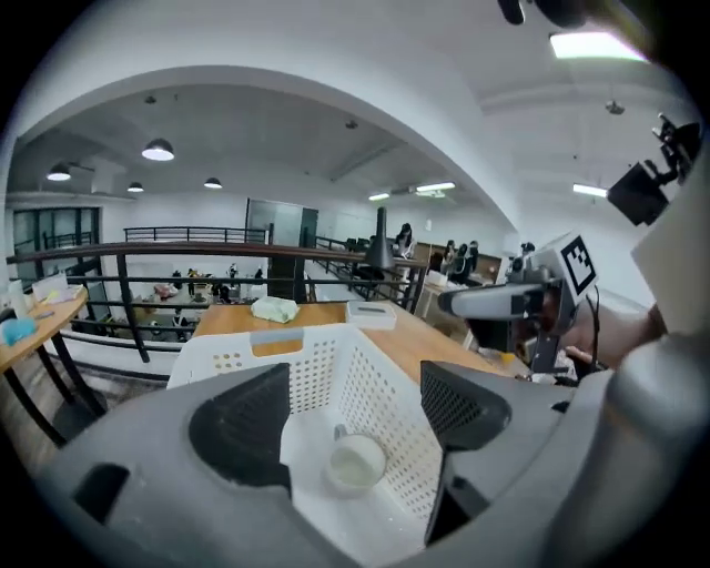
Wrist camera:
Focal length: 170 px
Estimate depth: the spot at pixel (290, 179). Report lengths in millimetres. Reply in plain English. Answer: The camera is separated from the spot at pixel (290, 179) by 5415 mm.
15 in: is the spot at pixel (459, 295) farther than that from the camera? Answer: No
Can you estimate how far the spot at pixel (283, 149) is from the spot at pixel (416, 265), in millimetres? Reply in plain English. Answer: The straight-line distance between the spot at pixel (416, 265) and the spot at pixel (283, 149) is 5141 mm.
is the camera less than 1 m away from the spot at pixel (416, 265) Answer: No
